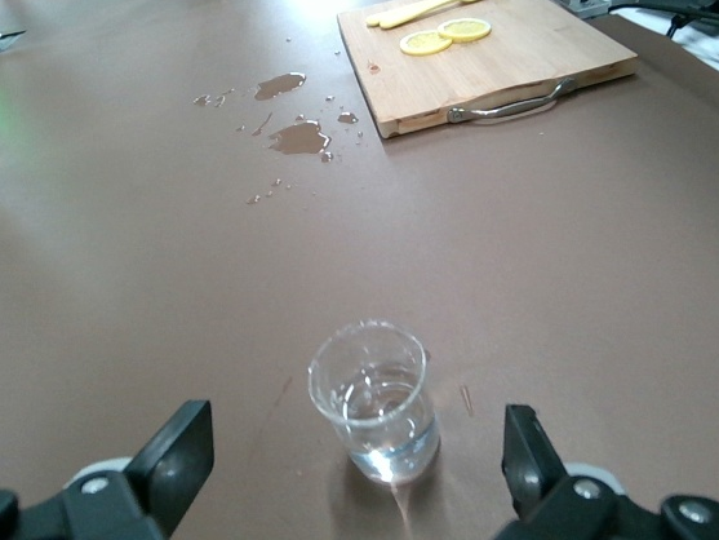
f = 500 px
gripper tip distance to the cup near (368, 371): 10.1 centimeters
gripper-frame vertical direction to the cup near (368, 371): down
